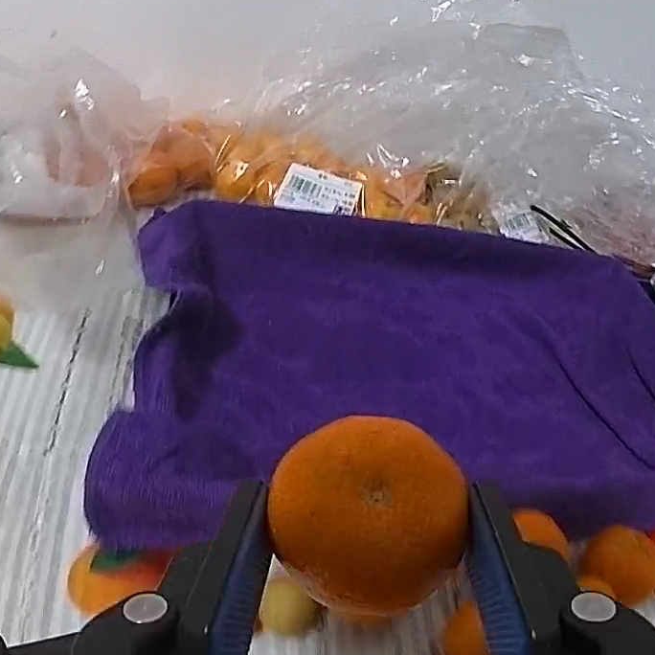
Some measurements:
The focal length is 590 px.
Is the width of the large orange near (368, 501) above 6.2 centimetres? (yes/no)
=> no
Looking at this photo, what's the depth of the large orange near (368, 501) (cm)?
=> roughly 10.3 centimetres
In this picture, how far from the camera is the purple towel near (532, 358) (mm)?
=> roughly 371 millimetres
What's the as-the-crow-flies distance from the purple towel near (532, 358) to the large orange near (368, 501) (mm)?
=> roughly 290 millimetres
